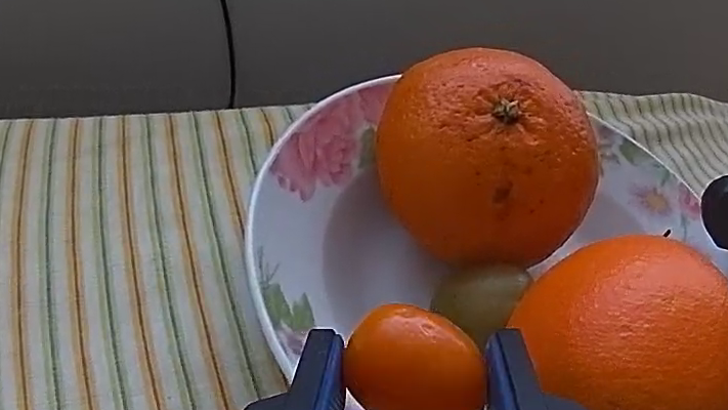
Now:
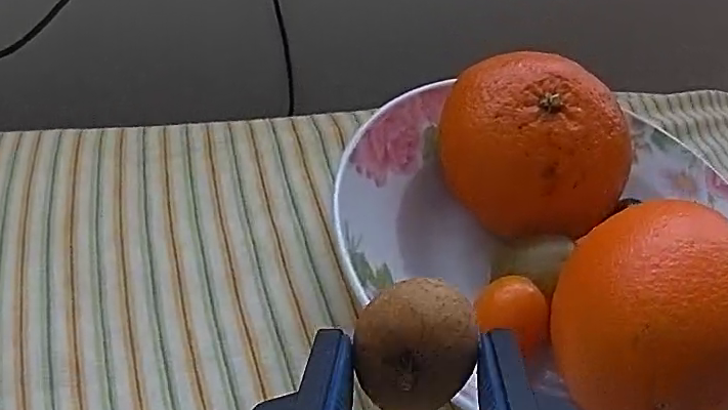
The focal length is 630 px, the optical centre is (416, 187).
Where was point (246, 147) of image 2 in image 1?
[163, 145]
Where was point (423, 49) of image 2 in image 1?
[375, 35]
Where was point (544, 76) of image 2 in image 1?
[501, 79]
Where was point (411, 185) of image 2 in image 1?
[342, 198]
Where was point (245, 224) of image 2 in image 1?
[155, 238]
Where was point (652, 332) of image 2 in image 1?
out of view
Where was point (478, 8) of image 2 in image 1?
out of view
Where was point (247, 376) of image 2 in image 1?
out of view
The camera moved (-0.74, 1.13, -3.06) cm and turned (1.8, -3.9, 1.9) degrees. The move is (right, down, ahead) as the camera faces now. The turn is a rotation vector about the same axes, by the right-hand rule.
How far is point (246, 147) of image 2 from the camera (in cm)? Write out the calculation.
Same point in image 1: (163, 145)
Lens distortion: too large to triangulate
Depth ≈ 25.7 cm
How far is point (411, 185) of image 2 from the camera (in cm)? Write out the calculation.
Same point in image 1: (342, 198)
Lens distortion: small
Without the rotation = (342, 198) rotated by (-1.8, 3.9, -1.9) degrees = (386, 219)
Parallax in y = 219 − 185 = 34 px
Pixels from centre = 219 − 187 = 32 px
Depth = (focal length × move down − pixels from centre × move ahead) ÷ parallax = (630 × 1.13 − 32 × (-3.06)) ÷ 34 = (711.9 − (-97.92)) ÷ 34 = 809.82 ÷ 34 = 23.8 cm
